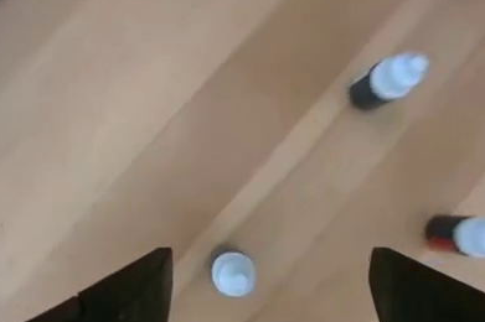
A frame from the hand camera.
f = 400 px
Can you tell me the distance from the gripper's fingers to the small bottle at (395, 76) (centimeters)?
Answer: about 11.7 cm
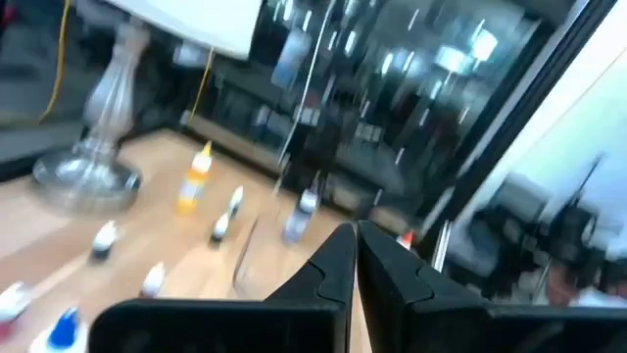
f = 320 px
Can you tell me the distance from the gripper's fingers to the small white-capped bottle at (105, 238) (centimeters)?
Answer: about 39.3 cm
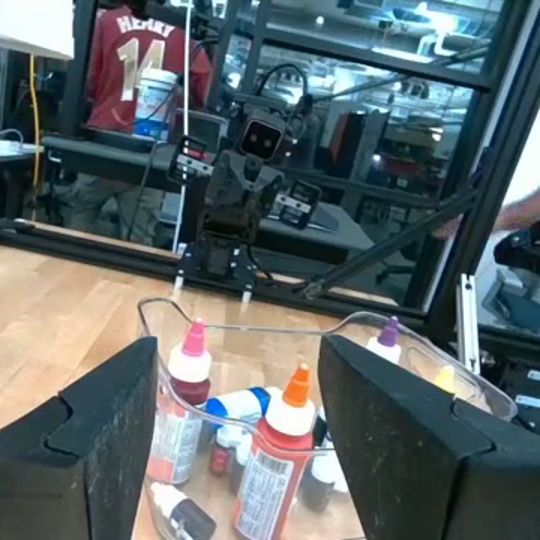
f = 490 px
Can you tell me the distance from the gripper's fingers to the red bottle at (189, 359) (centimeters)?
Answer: about 20.4 cm
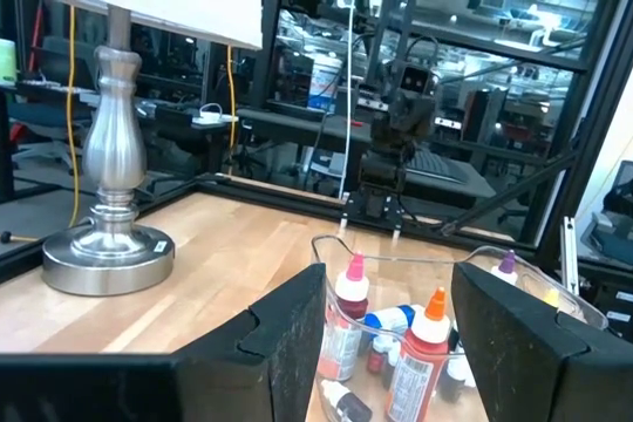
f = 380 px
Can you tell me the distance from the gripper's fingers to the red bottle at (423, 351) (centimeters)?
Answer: about 19.4 cm
